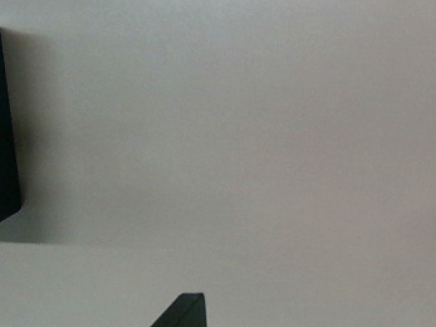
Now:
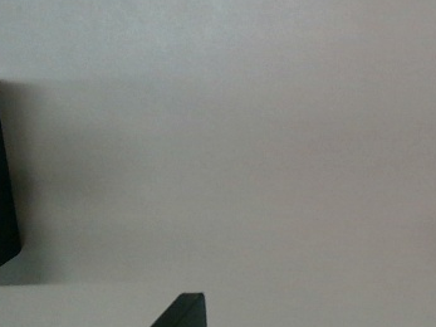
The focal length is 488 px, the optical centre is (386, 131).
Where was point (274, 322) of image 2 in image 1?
[276, 301]
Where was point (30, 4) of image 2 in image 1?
out of view
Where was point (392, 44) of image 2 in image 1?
[421, 20]
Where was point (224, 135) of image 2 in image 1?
[236, 103]
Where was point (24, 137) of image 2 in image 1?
[29, 91]
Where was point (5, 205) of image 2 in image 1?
[6, 160]
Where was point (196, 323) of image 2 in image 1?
on the gripper
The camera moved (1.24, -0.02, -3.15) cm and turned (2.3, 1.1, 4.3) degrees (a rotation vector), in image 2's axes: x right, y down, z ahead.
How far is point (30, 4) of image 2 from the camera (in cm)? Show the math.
In image 1: out of view, so can't triangulate
Depth ≈ 55.6 cm
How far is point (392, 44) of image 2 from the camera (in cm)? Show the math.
In image 1: (421, 20)
Lens distortion: small
With the camera's turn undone = (421, 20) rotated by (-2.3, -1.1, -4.3) degrees = (404, 39)
Disparity in x = 404 − 392 = 12 px
Pixels from centre = 404 − 386 = 18 px
Depth = (focal length × move right − pixels from centre × move ahead) / disparity = (488 × 1.24 − 18 × (-3.15)) / 12 = (605.12 − (-56.7)) / 12 = 661.82 / 12 = 55.2 cm
